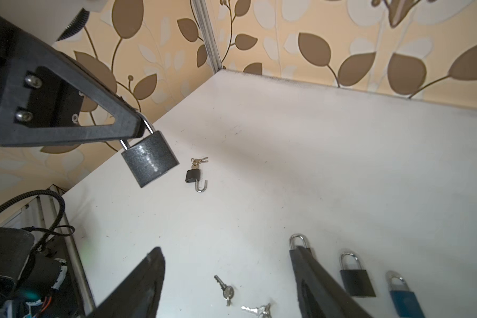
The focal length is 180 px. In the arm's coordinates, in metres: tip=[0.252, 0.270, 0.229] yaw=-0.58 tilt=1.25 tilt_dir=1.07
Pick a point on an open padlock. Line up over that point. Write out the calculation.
Open padlock: at (194, 176)
Where the gripper would land: (264, 307)
Offset right in the image ≈ -0.127 m
Offset up in the image ≈ 0.227 m
Image right, in the arm's axes = (cos(yaw), sin(yaw)) = (cos(-0.58), sin(-0.58)) = (0.836, -0.548)
Image up, in the arm's axes = (-sin(yaw), cos(yaw)) = (0.548, 0.836)
Move = offset right × image right + offset up × image up = -0.127 × (0.836, -0.548) + 0.227 × (0.548, 0.836) = (0.018, 0.259) m
Target = tip + move = (0.252, 0.270) + (0.018, 0.259) = (0.270, 0.529) m
Distance to move = √(0.018² + 0.259²) = 0.260 m
Already lined up (within 0.02 m)? 0.260 ≥ 0.02, so no
